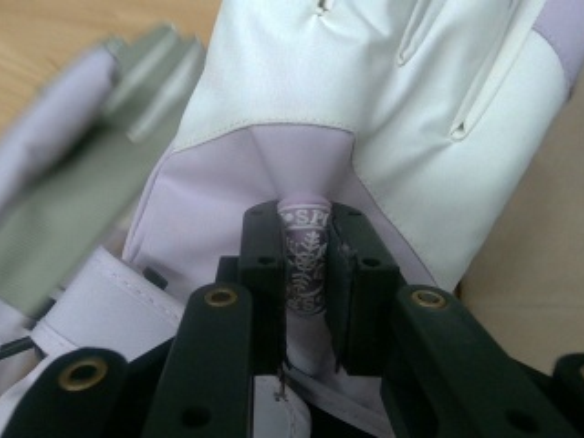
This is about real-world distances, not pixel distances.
The distance from the spot at 495,236 to the spot at 493,402 is 14.2cm.
The distance from the camera to the spot at 521,30 comes out to 12.5cm.
Checking the spot at 493,402 against the spot at 495,236, the one with less depth is the spot at 493,402.
The spot at 243,50 is at a depth of 10.2cm.
In terms of distance to the camera, between the spot at 194,208 and the spot at 8,218 the larger belongs to the spot at 8,218.
